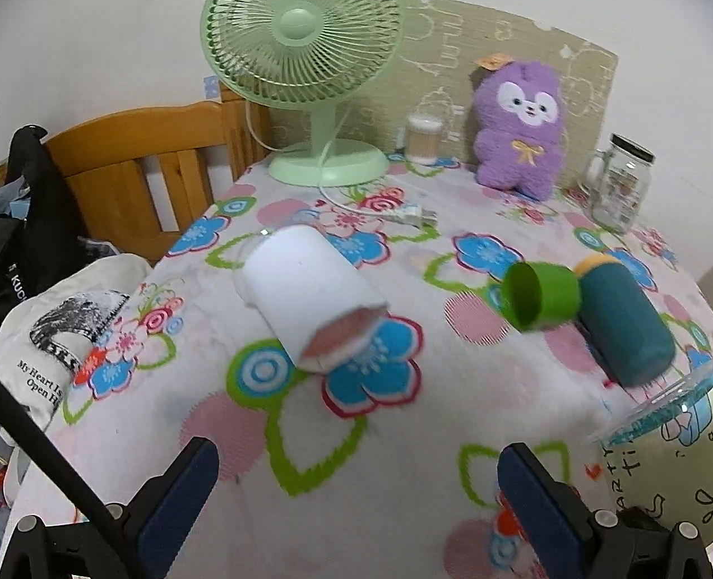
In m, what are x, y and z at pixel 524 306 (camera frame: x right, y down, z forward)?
(0.131, 0.010, 0.247)

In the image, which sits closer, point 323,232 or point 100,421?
point 100,421

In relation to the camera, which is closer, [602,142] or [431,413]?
[431,413]

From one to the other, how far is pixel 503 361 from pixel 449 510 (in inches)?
4.49

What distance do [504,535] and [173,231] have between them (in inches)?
31.54

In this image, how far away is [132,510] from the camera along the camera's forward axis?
2.23 inches

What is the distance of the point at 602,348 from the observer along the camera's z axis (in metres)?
0.22

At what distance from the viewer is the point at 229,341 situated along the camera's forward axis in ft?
0.77

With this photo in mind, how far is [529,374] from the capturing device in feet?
0.71

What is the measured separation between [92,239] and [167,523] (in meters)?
0.94

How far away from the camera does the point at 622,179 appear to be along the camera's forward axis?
364 mm

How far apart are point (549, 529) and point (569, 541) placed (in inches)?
0.40

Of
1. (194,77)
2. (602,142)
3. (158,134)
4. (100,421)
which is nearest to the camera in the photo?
(100,421)

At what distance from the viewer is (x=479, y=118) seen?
449mm

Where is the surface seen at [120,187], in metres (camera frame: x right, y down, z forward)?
(-0.520, -0.251, 0.617)

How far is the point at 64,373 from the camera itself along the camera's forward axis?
0.29 meters

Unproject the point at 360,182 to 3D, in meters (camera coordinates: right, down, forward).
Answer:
(0.005, -0.143, 0.443)

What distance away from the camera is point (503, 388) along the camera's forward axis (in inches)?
8.18

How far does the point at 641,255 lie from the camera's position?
0.37m

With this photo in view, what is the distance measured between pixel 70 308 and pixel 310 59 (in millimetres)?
451

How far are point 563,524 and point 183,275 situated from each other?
32.6cm

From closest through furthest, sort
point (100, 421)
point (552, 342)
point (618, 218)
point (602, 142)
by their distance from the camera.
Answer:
1. point (100, 421)
2. point (552, 342)
3. point (618, 218)
4. point (602, 142)

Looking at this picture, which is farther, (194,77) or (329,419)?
(194,77)
